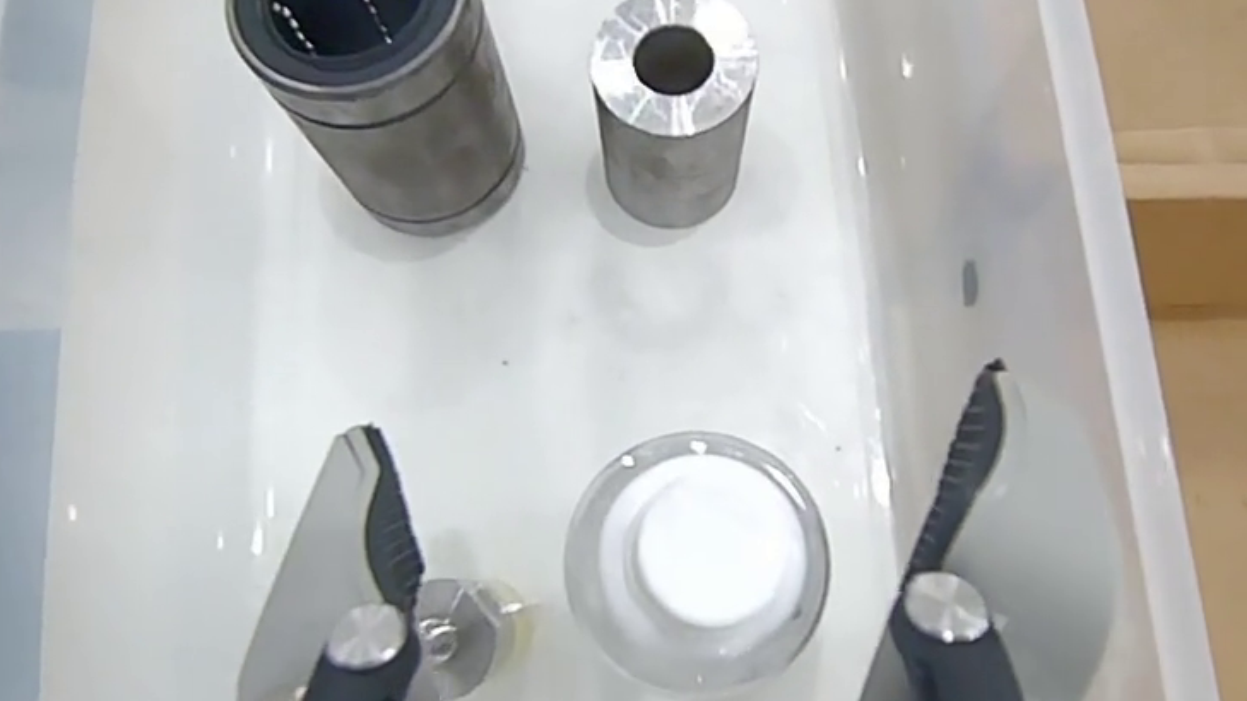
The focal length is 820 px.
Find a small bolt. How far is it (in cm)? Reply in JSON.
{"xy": [467, 631], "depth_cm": 16.9}
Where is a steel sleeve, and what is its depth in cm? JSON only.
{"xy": [674, 108], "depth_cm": 18.2}
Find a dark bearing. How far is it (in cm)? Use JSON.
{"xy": [370, 55], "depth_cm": 16.3}
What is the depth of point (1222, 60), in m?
0.242
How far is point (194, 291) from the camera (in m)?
0.223
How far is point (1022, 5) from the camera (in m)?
0.143
